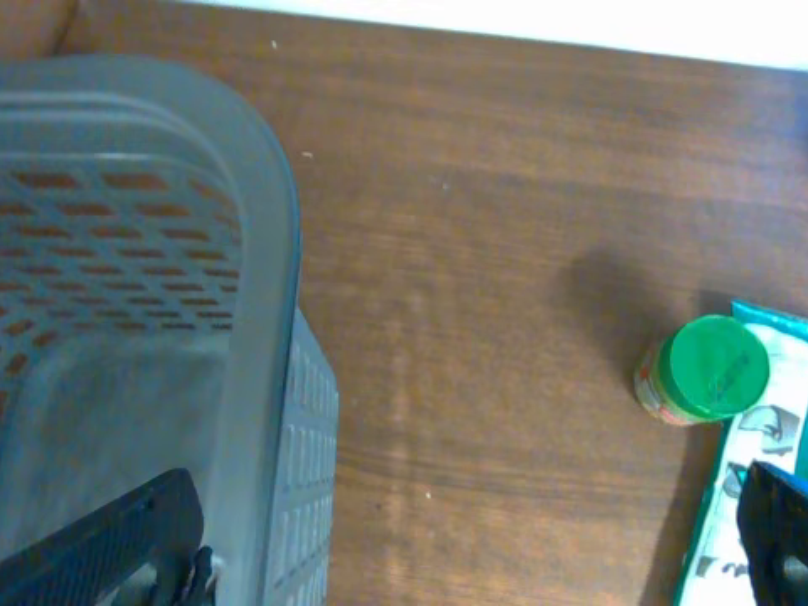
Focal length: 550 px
Q: How much left-right adjustment before the fingers are lined up with the grey basket seen at column 128, row 361?
A. 263 millimeters to the left
B. 263 millimeters to the right
A: A
Q: From the tips of the fingers, how far forward along the approach axis is the grey basket seen at column 128, row 361?
A. 281 millimeters
B. 499 millimeters
A: A
